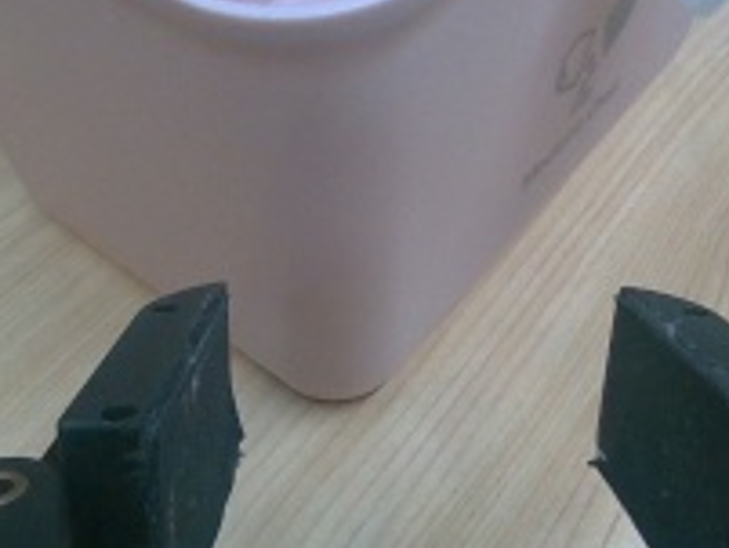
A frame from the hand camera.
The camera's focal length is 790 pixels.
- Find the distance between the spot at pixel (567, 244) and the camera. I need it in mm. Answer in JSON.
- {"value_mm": 252}
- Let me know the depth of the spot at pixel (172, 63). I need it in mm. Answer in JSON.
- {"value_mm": 136}
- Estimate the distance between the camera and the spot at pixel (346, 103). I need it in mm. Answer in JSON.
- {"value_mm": 130}
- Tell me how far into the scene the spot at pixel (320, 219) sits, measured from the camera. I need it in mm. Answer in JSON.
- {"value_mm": 153}
